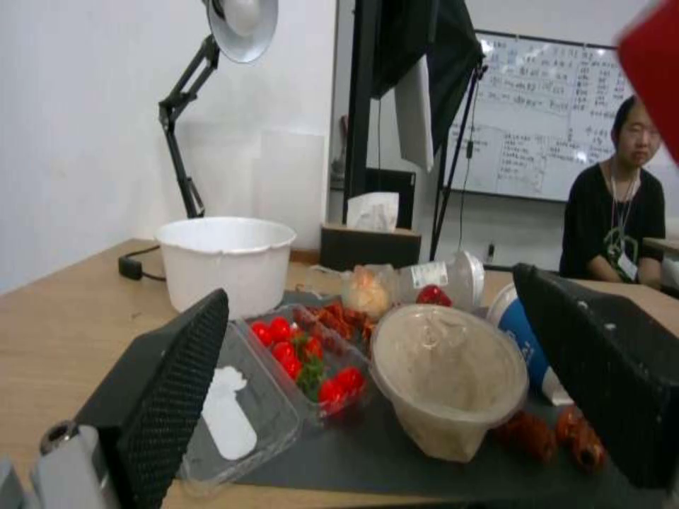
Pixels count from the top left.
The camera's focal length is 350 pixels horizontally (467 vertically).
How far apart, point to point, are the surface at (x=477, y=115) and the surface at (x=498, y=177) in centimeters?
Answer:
39.7 centimeters
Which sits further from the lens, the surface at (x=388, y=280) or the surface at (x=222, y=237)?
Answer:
The surface at (x=222, y=237)
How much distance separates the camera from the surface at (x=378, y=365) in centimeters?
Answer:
30.5 centimeters
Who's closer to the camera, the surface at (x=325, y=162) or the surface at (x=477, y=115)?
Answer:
The surface at (x=325, y=162)
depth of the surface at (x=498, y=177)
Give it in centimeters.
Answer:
265.5 centimeters
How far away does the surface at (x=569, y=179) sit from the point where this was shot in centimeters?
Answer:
270.1 centimeters
